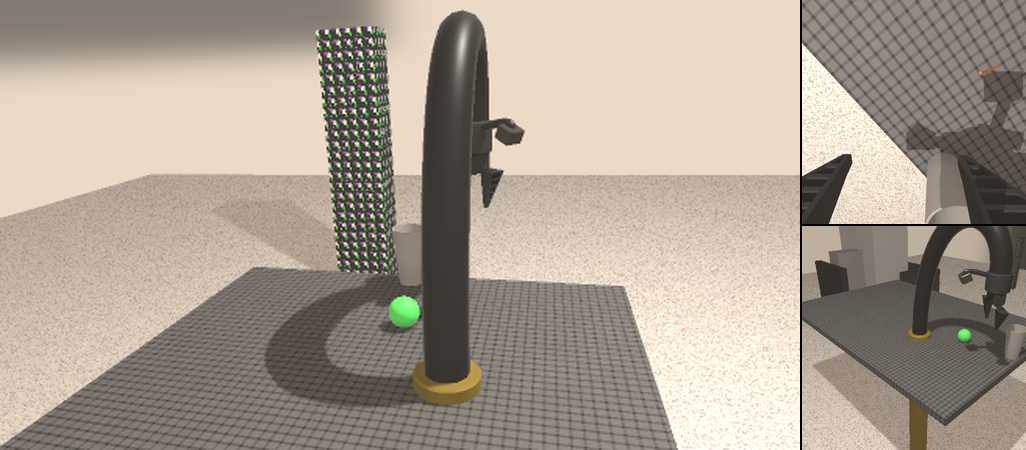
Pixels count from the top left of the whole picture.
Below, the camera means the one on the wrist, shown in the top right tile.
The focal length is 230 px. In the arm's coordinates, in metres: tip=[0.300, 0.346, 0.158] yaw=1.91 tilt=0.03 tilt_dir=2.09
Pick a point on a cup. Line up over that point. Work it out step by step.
Cup: pixel (945, 196)
Spot straight below the gripper: (908, 90)
Error right in the picture: about 0.038 m
Error up in the picture: about -0.087 m
Picture right, in the arm's axes = (cos(yaw), sin(yaw)) = (cos(1.91), sin(1.91)) = (-0.333, 0.943)
Picture up, in the arm's axes = (-sin(yaw), cos(yaw)) = (-0.943, -0.333)
Move = error right * picture right + error up * picture up = 0.038 * (-0.333, 0.943) + (-0.087) * (-0.943, -0.333) = (0.069, 0.065) m
New position = tip + move = (0.300, 0.346) + (0.069, 0.065) = (0.369, 0.411) m
Length of the move = sqrt(0.069^2 + 0.065^2) = 0.095 m
Lined up before the move (within 0.02 m)? 0.095 >= 0.02, so no
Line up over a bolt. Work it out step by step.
Bolt: pixel (987, 70)
Spot straight below the gripper: (908, 90)
Error right in the picture: about 0.097 m
Error up in the picture: about 0.025 m
Picture right, in the arm's axes = (cos(yaw), sin(yaw)) = (cos(1.91), sin(1.91)) = (-0.333, 0.943)
Picture up, in the arm's axes = (-sin(yaw), cos(yaw)) = (-0.943, -0.333)
Move = error right * picture right + error up * picture up = 0.097 * (-0.333, 0.943) + 0.025 * (-0.943, -0.333) = (-0.056, 0.083) m
New position = tip + move = (0.300, 0.346) + (-0.056, 0.083) = (0.244, 0.429) m
Length of the move = sqrt((-0.056)^2 + 0.083^2) = 0.100 m
Lined up before the move (within 0.02 m)? 0.100 >= 0.02, so no
